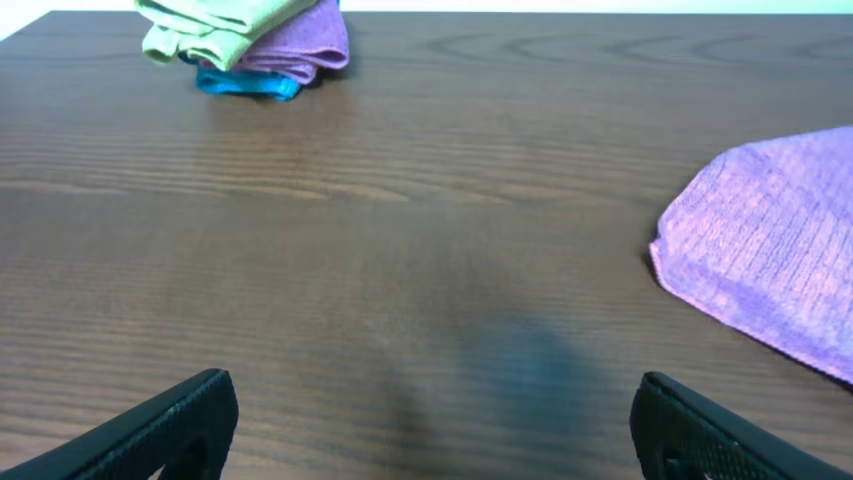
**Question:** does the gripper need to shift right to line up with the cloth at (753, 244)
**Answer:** yes

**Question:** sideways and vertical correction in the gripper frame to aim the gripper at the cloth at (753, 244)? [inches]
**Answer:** right 8.1in, then down 2.0in

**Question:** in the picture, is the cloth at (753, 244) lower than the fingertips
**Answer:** no

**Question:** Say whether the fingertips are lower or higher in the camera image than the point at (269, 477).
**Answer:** higher

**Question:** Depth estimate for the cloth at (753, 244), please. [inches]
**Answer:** 10.7in

